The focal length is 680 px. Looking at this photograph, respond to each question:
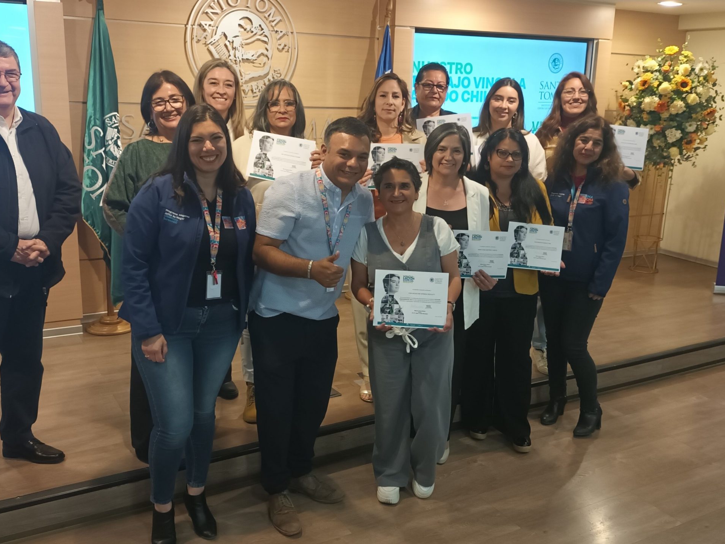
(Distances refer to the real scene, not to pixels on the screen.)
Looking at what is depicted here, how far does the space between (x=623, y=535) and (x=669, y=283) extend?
403 cm

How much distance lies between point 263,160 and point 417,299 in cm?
87

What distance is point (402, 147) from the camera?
3046 mm

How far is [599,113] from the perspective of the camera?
659 cm

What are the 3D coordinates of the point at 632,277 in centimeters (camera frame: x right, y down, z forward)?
(253, 5, 645)

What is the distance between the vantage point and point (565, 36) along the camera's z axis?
20.4ft

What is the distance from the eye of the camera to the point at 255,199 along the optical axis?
9.55 ft

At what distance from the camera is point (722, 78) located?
22.8 ft

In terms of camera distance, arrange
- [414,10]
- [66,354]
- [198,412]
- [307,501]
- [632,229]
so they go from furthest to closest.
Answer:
[632,229] → [414,10] → [66,354] → [307,501] → [198,412]

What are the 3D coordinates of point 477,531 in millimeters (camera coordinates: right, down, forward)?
(464, 1048, 2772)

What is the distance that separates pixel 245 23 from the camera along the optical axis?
4.80 metres

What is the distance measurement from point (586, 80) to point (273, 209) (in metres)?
2.47

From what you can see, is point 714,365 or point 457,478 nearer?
point 457,478

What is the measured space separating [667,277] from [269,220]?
206 inches

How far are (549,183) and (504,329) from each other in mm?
820

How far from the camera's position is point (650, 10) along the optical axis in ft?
21.8

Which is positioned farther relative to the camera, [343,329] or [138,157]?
[343,329]

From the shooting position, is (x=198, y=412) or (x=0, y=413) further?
(x=0, y=413)

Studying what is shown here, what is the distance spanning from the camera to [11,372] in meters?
2.80

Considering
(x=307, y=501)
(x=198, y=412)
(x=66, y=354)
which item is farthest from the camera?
(x=66, y=354)

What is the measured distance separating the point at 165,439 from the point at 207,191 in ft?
2.83

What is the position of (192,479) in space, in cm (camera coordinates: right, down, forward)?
(-64, 78, 256)

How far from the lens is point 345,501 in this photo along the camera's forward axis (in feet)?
9.64
